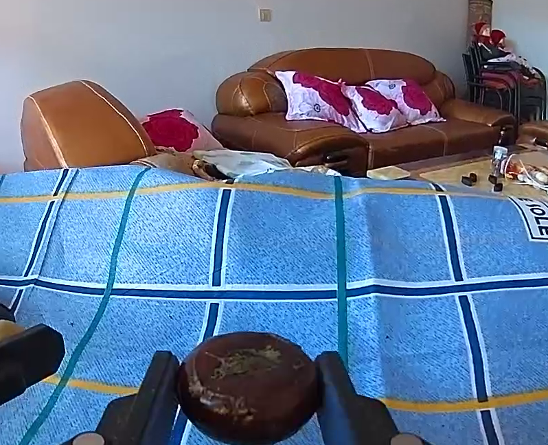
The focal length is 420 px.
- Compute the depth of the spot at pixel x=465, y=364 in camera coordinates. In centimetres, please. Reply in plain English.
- The spot at pixel x=465, y=364 lies at roughly 19.9 cm from the camera.
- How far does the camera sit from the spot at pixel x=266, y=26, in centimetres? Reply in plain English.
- Measured from the camera, the spot at pixel x=266, y=26 is 259.0 cm away.
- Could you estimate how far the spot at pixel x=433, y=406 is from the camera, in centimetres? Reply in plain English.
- The depth of the spot at pixel x=433, y=406 is 18.5 cm.
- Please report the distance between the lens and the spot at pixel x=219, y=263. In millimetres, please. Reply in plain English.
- The spot at pixel x=219, y=263 is at a depth of 264 mm.
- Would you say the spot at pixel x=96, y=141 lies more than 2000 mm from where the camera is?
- no
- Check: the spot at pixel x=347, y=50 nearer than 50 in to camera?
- no
